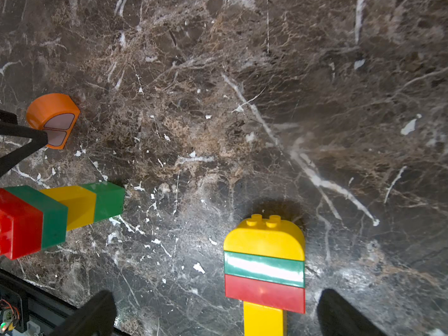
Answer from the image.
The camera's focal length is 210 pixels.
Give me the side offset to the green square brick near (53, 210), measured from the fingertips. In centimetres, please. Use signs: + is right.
-13.7
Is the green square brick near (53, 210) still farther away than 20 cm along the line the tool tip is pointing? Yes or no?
no
